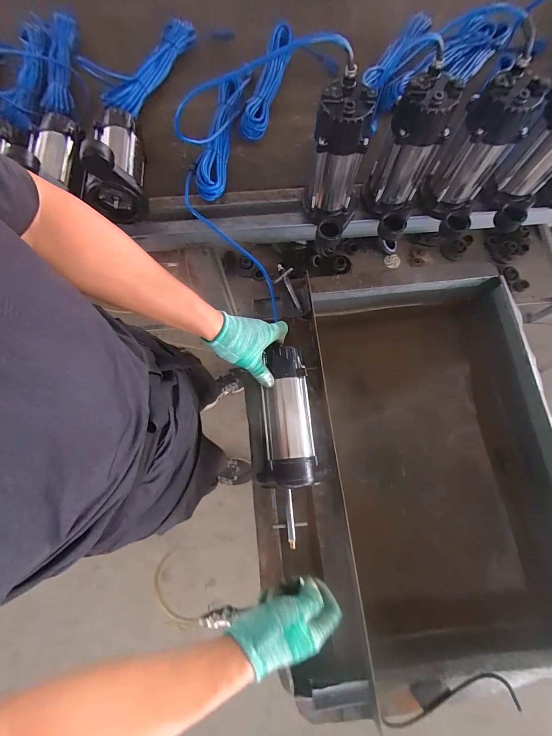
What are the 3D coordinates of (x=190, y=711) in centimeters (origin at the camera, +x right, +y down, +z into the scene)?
(-8.6, 34.4, 29.7)

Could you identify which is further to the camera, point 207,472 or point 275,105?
point 275,105

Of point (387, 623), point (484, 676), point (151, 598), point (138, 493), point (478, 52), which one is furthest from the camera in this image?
point (151, 598)

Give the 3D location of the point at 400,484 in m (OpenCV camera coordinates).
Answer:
(0.308, 0.289, 0.736)

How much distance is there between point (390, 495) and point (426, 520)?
0.093 meters

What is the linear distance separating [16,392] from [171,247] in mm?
610

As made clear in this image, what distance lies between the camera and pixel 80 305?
0.910 feet

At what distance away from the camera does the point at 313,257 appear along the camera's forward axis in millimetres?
1504

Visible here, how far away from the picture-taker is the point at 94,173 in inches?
23.16

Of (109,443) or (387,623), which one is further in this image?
(387,623)

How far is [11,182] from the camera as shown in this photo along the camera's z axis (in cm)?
27.0

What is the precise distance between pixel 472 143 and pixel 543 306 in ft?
3.734

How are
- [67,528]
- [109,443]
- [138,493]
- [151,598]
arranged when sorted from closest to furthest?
1. [67,528]
2. [109,443]
3. [138,493]
4. [151,598]

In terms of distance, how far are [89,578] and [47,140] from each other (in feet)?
4.762

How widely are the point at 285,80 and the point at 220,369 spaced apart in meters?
1.025

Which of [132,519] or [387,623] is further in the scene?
[387,623]

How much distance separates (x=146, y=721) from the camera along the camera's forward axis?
287 mm

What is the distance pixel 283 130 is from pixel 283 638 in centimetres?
98.8

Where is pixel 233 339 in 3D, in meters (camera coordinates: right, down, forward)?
(-0.063, -0.042, 0.445)

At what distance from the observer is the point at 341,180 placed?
0.572 metres

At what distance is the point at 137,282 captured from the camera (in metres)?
0.367

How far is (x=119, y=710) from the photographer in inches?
11.39

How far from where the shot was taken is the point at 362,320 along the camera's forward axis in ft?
2.546
